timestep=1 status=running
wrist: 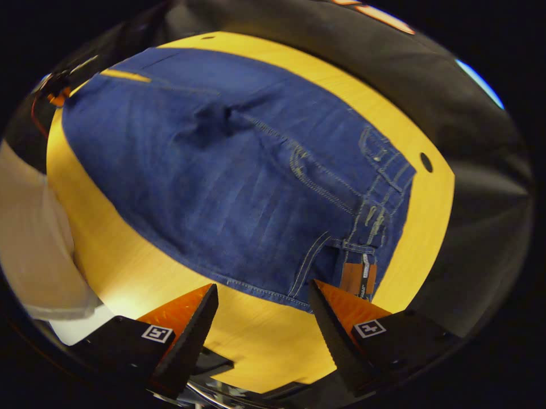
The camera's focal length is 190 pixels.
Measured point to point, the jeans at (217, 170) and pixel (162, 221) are 85 mm apart.
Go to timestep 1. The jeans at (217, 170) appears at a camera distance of 185 mm.
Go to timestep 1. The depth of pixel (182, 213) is 167 mm.
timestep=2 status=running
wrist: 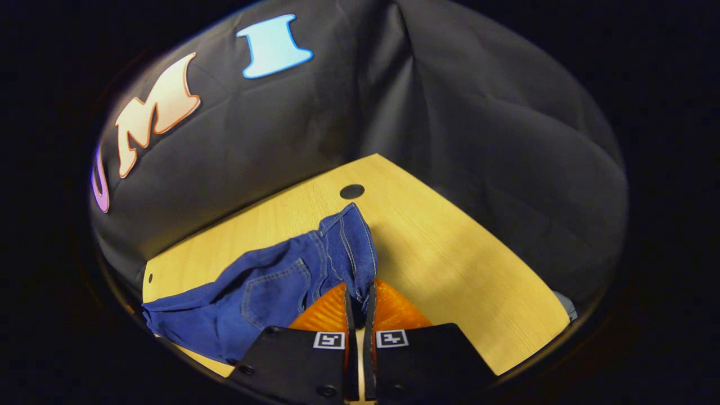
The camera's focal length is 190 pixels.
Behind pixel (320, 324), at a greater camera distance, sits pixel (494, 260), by 120 mm.
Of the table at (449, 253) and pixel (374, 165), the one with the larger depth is pixel (374, 165).
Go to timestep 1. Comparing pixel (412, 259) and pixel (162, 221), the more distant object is pixel (412, 259).
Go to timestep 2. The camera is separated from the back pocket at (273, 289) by 202 mm.
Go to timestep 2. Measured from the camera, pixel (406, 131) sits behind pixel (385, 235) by 225 mm.
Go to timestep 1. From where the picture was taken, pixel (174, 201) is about 168 mm away.
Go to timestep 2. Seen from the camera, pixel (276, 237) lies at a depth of 304 mm.
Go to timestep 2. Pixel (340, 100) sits 344 mm from the camera.
